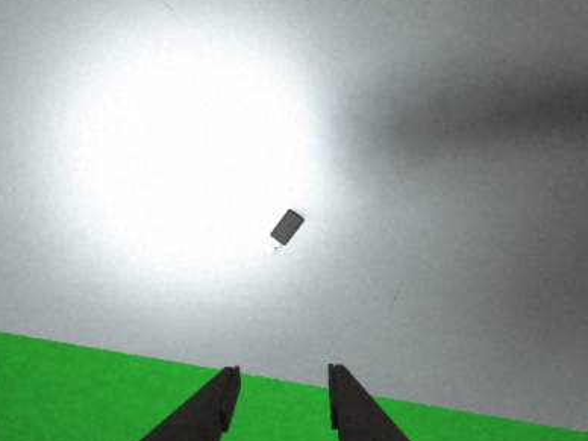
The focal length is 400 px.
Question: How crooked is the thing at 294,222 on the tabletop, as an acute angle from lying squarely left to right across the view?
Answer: 54 degrees

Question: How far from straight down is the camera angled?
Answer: 17 degrees

